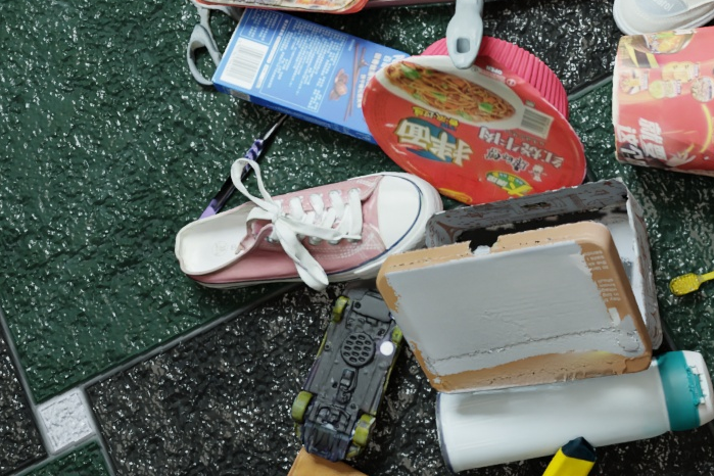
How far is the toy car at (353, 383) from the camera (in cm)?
80.7
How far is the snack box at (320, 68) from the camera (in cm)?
84.3
